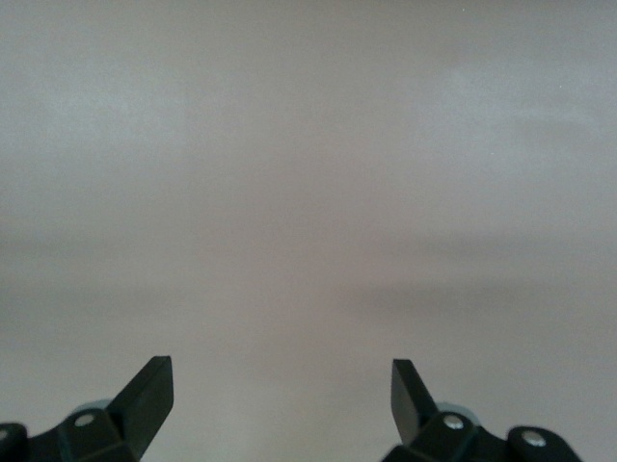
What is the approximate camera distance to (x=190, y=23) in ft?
1.562

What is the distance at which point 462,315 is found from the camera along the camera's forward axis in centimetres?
56.2

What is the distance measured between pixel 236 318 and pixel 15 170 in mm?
361

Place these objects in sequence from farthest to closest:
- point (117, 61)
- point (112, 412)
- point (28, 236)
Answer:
point (28, 236)
point (117, 61)
point (112, 412)

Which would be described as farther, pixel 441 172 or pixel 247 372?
pixel 247 372

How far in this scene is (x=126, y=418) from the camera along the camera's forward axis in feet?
0.371

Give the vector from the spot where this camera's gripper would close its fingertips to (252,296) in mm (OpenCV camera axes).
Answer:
(-75, 34, 380)

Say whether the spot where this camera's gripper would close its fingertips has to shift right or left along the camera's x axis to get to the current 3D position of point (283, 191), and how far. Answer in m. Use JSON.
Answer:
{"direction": "left", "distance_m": 0.027}

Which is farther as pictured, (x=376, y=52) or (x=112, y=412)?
(x=376, y=52)

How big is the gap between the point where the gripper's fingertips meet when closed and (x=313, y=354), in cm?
42.0

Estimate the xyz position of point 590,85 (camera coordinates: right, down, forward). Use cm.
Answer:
(38.5, -20.3, 50.9)

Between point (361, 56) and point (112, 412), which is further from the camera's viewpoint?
point (361, 56)

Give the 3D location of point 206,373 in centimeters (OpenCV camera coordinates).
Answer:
(-15.8, 21.5, 56.3)

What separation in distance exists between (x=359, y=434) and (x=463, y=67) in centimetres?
56.8

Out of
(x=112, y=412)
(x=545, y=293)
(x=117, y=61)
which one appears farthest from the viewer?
(x=545, y=293)

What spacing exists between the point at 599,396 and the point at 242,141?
0.683 metres

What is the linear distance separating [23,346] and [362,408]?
0.516 m

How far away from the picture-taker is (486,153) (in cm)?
52.0

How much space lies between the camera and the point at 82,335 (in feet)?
1.786

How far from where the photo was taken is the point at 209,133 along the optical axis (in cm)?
50.1

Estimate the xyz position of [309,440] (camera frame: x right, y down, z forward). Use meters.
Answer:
(-0.002, 0.332, 0.591)

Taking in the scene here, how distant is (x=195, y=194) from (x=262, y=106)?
5.97 inches

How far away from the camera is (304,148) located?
51.0 cm

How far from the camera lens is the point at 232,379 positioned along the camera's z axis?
56.7 centimetres

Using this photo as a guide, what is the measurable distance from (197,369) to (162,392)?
0.460m

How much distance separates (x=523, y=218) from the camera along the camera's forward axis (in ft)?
1.767

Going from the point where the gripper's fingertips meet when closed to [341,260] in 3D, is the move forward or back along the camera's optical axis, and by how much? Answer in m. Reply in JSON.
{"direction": "forward", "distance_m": 0.376}
